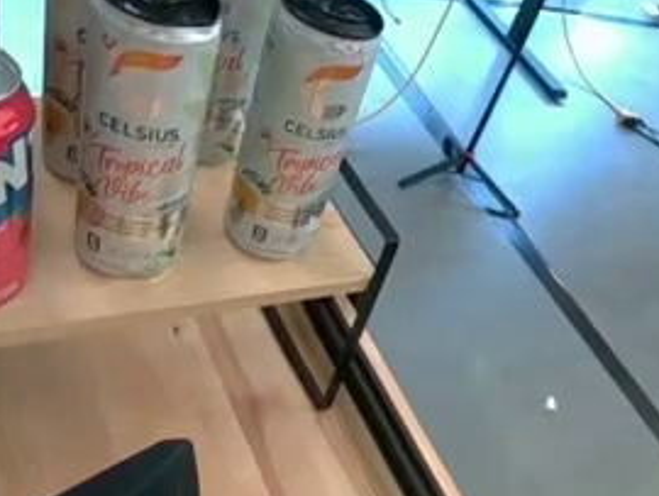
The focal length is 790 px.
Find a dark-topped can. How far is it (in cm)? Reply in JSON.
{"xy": [154, 15], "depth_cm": 33.8}
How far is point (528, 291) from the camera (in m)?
2.287
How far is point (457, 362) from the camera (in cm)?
198.5
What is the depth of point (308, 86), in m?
0.405
